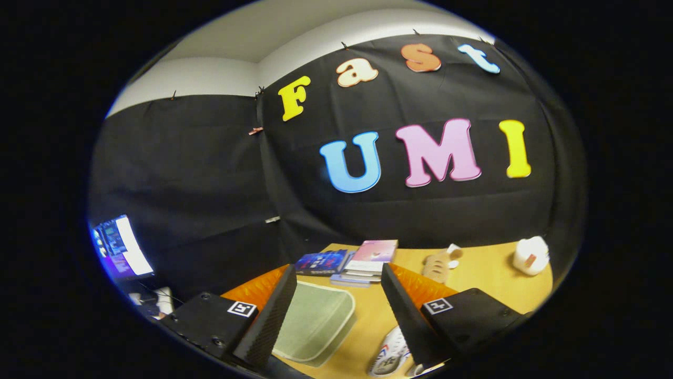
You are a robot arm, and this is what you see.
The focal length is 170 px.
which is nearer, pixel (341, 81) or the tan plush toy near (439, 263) tan plush toy near (439, 263)
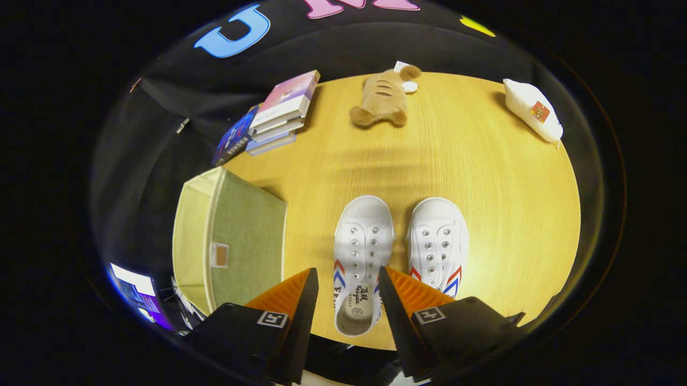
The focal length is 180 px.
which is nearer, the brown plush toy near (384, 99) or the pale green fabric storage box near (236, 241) pale green fabric storage box
